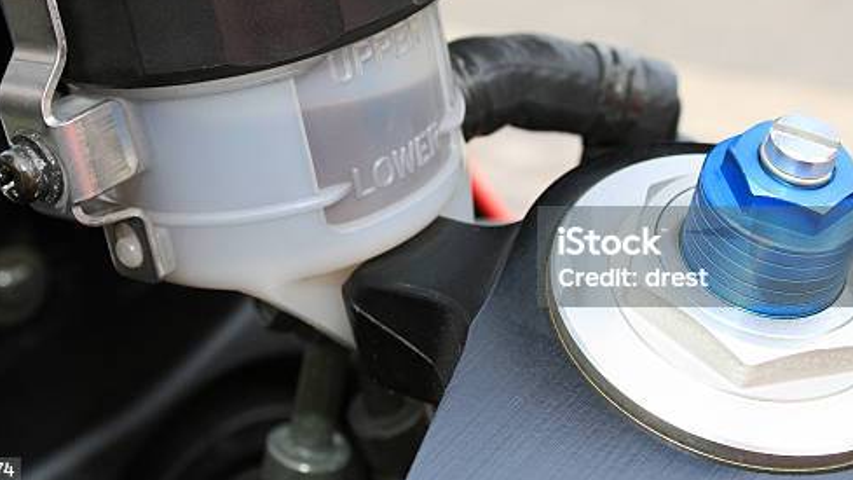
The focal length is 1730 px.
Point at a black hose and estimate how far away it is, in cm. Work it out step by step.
Pixel: (566, 89)
Edge pixels: (454, 72), (677, 107)
Apparent span = √((677 − 454)² + (107 − 72)²) = 226 px
Real span ≈ 3.5 cm
Depth = focal length × real span / apparent span = 1730 × 3.5 / 226 = 26.8 cm
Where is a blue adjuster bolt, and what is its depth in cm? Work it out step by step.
Pixel: (777, 217)
Edge pixels: (752, 311), (806, 117)
Apparent span = √((806 − 752)² + (311 − 117)²) = 201 px
Real span ≈ 2.4 cm
Depth = focal length × real span / apparent span = 1730 × 2.4 / 201 = 20.7 cm
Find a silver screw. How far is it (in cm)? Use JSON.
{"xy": [801, 150], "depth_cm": 20.1}
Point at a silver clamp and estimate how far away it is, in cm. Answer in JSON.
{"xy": [63, 124], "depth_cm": 20.5}
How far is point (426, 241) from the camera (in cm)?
23.8
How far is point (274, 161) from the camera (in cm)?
21.6
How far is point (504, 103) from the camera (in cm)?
26.4
